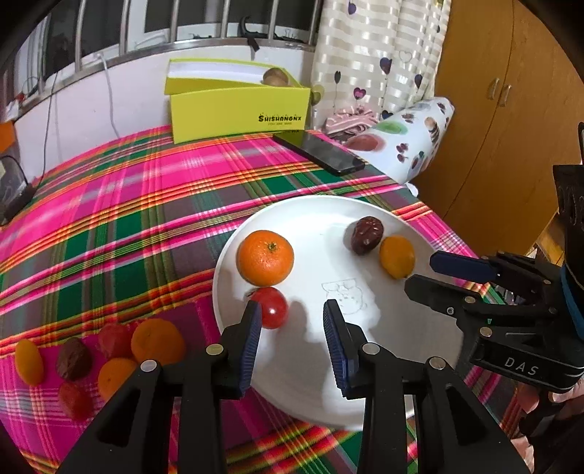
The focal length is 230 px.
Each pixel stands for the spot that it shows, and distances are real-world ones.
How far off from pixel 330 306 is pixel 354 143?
18.42 inches

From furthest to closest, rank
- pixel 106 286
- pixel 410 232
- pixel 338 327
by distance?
pixel 410 232 → pixel 106 286 → pixel 338 327

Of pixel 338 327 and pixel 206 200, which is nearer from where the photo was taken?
pixel 338 327

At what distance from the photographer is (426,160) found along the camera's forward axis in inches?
22.55

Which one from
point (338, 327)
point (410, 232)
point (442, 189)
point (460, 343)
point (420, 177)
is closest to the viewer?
point (338, 327)

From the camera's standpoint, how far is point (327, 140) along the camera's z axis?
404mm

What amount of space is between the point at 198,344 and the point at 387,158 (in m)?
0.488

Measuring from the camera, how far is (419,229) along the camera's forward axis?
0.802 feet

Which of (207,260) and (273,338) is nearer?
(273,338)

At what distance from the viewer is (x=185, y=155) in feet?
0.997

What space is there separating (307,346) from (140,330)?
106 mm

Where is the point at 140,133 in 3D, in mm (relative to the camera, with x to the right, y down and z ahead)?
(-347, -262, 382)

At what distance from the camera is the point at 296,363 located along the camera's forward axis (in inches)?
5.04

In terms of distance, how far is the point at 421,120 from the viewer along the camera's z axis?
505mm

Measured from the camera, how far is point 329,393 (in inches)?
4.57

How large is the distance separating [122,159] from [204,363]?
0.407 m

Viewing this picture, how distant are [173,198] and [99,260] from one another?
111 mm

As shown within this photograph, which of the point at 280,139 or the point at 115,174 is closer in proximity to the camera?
the point at 115,174

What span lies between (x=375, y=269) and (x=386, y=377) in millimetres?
136

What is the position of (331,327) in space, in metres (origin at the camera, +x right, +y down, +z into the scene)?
(0.018, 0.036, 0.096)

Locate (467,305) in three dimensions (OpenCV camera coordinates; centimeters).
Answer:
(9.5, 3.1, 9.1)

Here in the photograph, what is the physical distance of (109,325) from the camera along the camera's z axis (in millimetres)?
108

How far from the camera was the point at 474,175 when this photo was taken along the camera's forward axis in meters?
0.631
